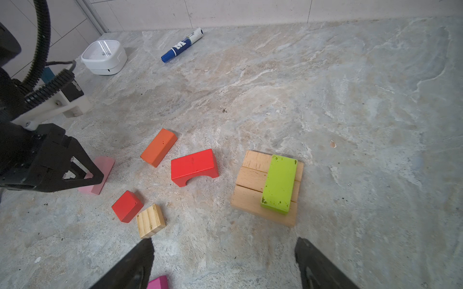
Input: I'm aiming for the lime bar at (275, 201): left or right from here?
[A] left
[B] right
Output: [B]
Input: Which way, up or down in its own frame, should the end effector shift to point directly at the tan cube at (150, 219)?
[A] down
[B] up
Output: [A]
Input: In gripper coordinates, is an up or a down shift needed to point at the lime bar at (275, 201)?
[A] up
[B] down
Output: [B]
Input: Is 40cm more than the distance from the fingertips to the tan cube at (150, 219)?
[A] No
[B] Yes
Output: [B]
